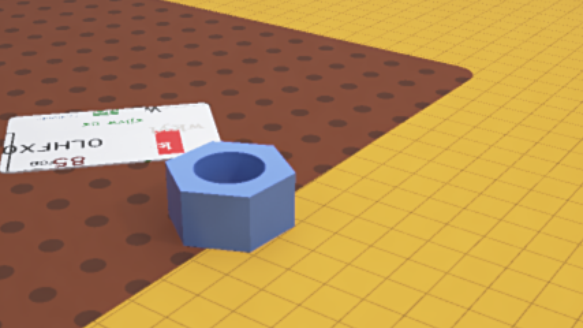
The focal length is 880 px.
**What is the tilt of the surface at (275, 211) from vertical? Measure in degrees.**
0

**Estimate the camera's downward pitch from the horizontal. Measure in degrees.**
26

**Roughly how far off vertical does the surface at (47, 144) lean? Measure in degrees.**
90

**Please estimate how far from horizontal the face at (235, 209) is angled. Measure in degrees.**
90

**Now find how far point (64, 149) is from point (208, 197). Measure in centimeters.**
10

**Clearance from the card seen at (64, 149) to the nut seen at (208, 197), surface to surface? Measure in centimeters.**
3

